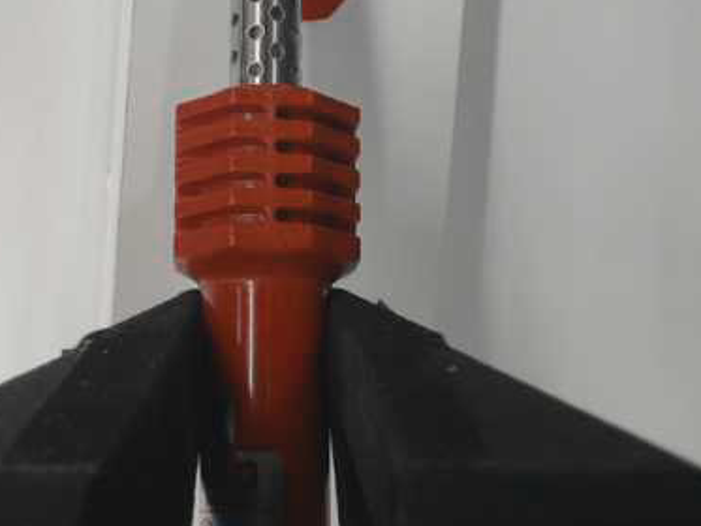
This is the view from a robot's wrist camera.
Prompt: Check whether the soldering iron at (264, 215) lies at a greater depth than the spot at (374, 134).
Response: no

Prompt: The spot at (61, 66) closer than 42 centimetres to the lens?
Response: yes

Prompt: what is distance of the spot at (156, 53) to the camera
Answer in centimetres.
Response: The z-distance from the camera to the spot at (156, 53) is 19.8 centimetres.

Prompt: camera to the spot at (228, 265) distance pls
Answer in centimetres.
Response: The estimated depth of the spot at (228, 265) from the camera is 14.9 centimetres.

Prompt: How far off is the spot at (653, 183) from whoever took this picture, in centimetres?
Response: The estimated depth of the spot at (653, 183) from the camera is 23.6 centimetres.

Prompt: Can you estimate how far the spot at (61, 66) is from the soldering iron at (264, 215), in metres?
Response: As the crow flies, the soldering iron at (264, 215) to the spot at (61, 66) is 0.074 metres.

